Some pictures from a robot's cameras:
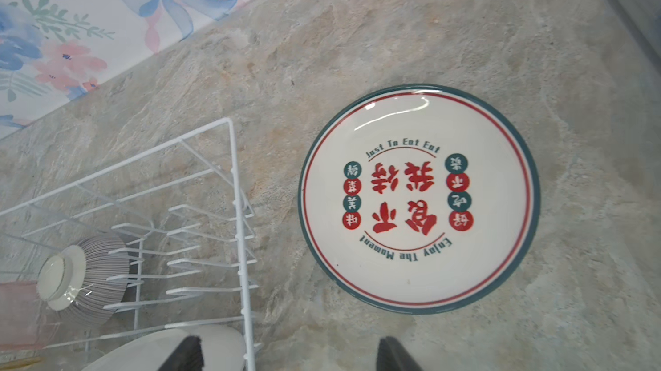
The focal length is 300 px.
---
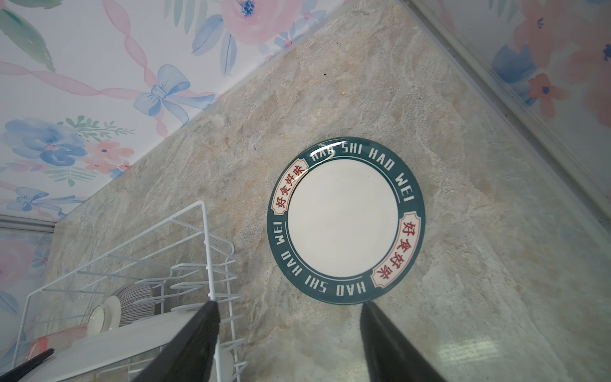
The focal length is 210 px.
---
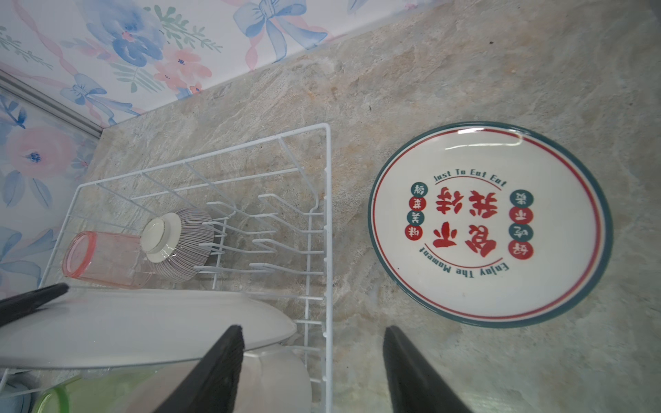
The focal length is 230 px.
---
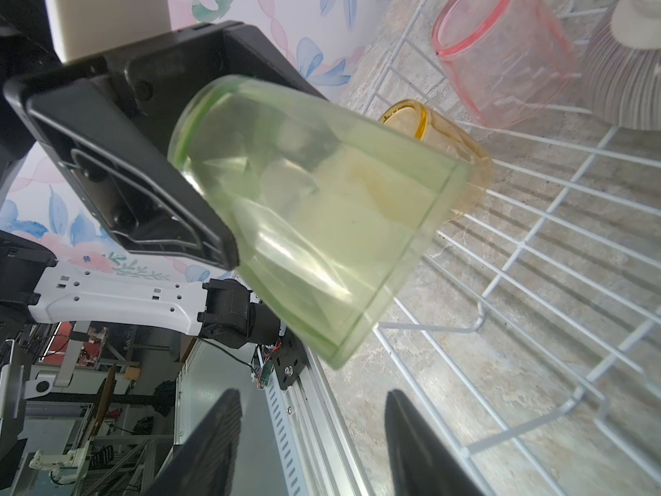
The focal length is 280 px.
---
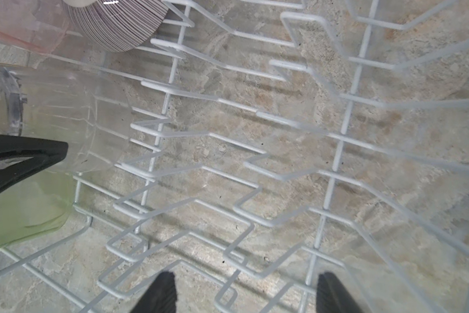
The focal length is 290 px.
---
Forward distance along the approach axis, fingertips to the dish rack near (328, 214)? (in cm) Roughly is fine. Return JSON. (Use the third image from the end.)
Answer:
{"value_cm": 11}
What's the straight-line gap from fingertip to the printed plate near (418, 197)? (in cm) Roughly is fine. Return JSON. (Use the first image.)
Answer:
{"value_cm": 22}
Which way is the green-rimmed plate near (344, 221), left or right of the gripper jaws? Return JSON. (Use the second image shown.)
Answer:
{"value": "right"}
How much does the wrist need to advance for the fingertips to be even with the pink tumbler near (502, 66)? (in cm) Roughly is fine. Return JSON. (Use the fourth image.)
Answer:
{"value_cm": 19}
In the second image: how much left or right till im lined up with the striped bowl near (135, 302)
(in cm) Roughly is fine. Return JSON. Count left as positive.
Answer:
{"left_cm": 25}
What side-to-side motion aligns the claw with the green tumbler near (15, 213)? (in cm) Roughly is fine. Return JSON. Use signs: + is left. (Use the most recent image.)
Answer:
{"left_cm": 19}
